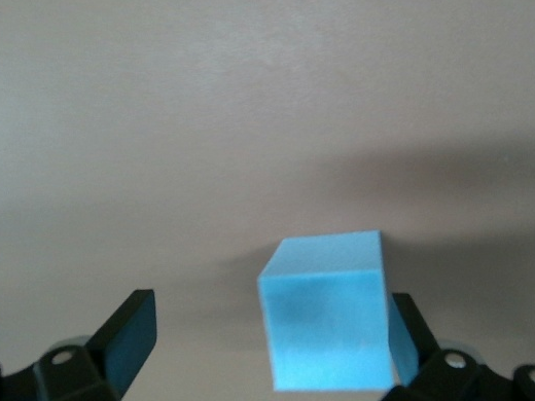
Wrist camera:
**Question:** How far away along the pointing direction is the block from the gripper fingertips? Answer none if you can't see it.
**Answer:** 1.4 cm

